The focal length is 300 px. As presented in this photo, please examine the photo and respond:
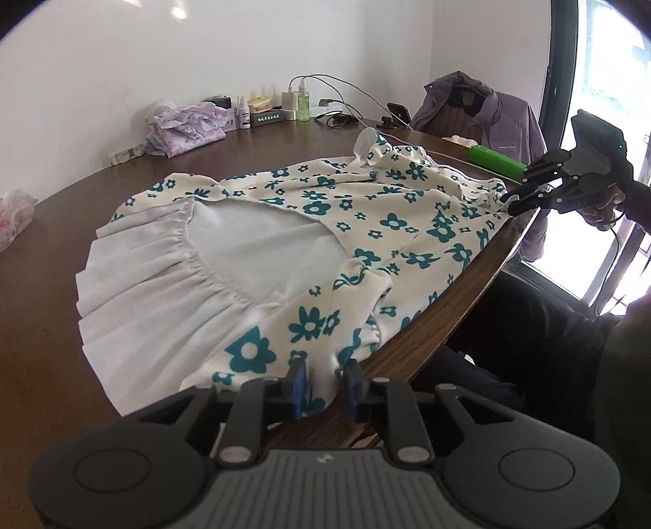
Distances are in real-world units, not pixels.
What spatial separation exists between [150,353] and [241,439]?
156mm

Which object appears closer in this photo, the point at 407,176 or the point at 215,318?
the point at 215,318

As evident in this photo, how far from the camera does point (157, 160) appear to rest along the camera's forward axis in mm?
545

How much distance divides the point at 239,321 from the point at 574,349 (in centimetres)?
44.3

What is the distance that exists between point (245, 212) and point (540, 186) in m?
0.382

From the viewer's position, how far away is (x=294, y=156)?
507 millimetres

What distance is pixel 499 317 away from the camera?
16.70 inches

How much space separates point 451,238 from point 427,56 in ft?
4.795

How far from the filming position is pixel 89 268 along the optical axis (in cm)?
23.9

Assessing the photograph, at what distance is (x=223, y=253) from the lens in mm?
271

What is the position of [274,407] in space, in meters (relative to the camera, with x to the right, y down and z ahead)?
(-0.016, 0.036, 0.092)

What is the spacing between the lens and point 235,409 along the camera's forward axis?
78mm

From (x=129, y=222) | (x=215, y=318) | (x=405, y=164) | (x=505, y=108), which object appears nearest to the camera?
(x=215, y=318)

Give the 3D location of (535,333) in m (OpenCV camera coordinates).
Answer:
(0.322, 0.061, 0.383)

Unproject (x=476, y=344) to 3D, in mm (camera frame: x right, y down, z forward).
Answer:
(244, 80, 444)

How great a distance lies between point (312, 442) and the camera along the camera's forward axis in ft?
0.501

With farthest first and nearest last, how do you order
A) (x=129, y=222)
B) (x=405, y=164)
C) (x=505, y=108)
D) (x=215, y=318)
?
1. (x=505, y=108)
2. (x=405, y=164)
3. (x=129, y=222)
4. (x=215, y=318)

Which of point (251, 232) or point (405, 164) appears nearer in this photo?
point (251, 232)

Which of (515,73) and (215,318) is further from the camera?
(515,73)

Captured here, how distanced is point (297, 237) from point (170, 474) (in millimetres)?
259

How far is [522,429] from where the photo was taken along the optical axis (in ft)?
0.198

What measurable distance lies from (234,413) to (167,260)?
0.226 m

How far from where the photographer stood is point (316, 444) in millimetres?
152
